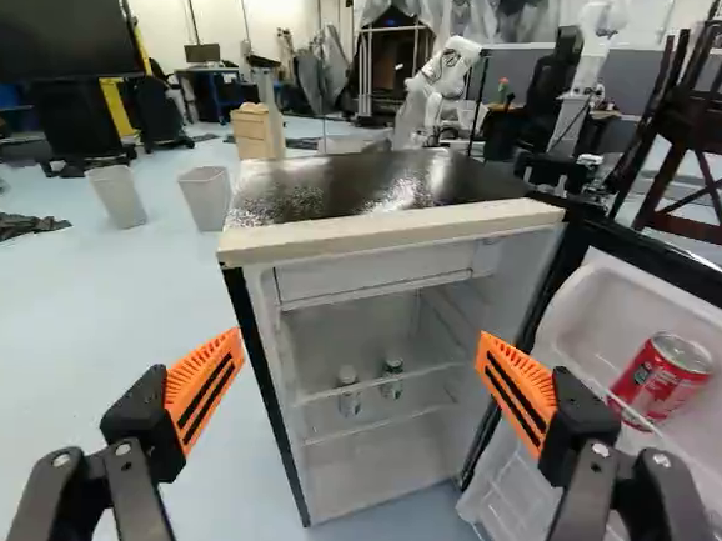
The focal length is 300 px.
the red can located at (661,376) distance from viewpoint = 0.28 meters
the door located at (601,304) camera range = 0.38 meters
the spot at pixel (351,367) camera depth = 0.72 meters
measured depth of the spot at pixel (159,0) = 5.22 meters
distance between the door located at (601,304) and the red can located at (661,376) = 0.11 meters
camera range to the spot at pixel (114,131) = 3.46 meters
